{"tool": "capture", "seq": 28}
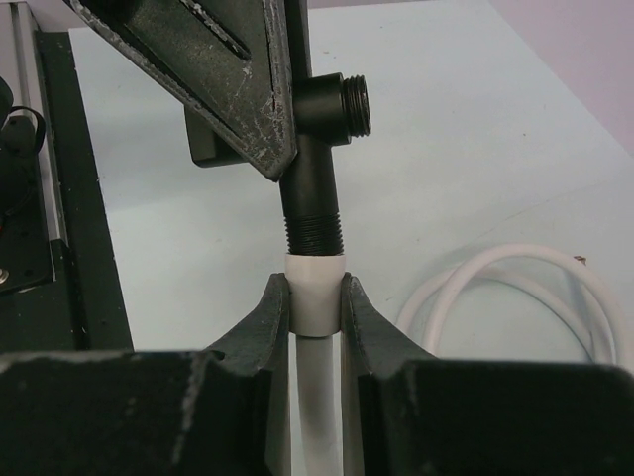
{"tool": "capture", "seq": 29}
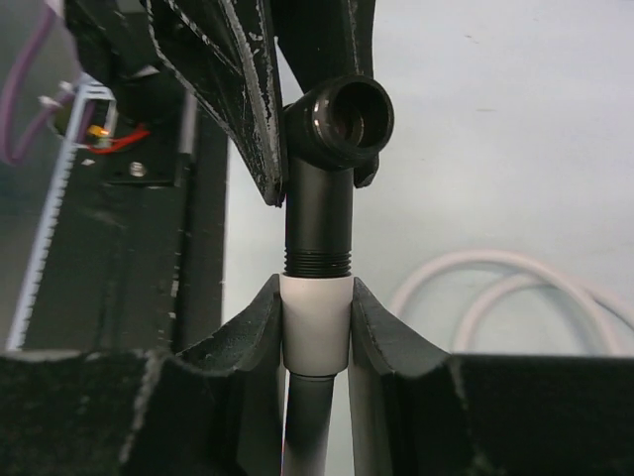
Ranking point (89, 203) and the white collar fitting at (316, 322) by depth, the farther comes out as point (89, 203).
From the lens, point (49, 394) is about 0.032 meters away.
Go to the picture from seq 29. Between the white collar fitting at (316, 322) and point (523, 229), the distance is 0.360 meters.
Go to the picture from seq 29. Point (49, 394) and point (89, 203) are 0.392 meters apart.
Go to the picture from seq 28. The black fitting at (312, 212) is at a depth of 0.129 meters.
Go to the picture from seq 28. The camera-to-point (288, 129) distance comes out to 0.124 meters.
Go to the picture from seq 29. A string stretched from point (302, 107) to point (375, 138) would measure 0.021 meters.
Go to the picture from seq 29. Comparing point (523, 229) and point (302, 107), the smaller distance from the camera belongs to point (302, 107).
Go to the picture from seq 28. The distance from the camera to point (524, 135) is 0.545 meters.
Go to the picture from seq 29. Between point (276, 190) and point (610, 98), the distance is 0.580 meters.
